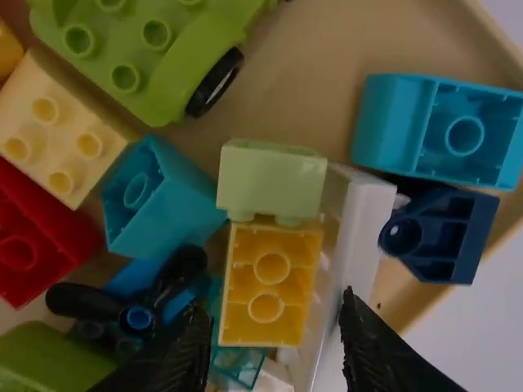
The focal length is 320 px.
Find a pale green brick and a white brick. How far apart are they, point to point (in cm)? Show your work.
Pale green brick: pixel (272, 182), depth: about 9.4 cm
White brick: pixel (368, 237), depth: about 9.5 cm
Offset in the image plane: about 3.3 cm
Depth offset = 9.5 - 9.4 = 0.1 cm
Straight-line distance = sqrt(offset in the image plane^2 + depth offset^2) = sqrt(3.3^2 + 0.1^2) = 3.3 cm
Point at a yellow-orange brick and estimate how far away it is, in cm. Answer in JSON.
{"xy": [267, 306], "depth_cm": 10.8}
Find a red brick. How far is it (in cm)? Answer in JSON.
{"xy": [33, 237], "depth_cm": 11.2}
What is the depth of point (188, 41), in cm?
9.1
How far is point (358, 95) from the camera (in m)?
0.125
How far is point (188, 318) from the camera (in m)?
0.077
